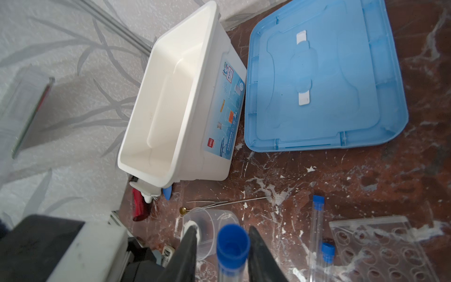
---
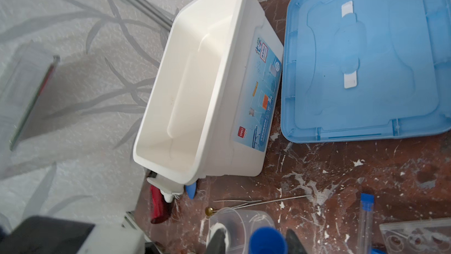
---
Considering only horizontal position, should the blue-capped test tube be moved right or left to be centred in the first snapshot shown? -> left
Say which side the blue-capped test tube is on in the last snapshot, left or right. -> right
